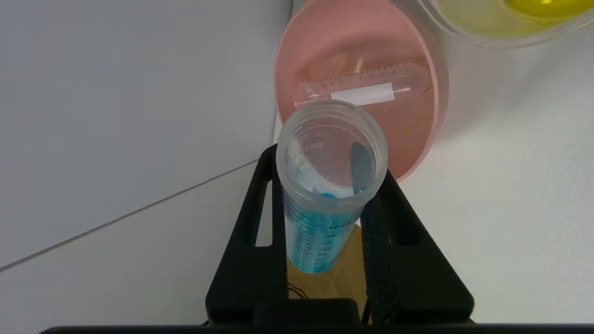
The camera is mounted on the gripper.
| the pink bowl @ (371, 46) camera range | 10.0 in |
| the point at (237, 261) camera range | 2.9 in |
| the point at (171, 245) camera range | 15.3 in |
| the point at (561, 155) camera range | 7.9 in |
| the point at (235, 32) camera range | 11.3 in |
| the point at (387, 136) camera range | 10.7 in |
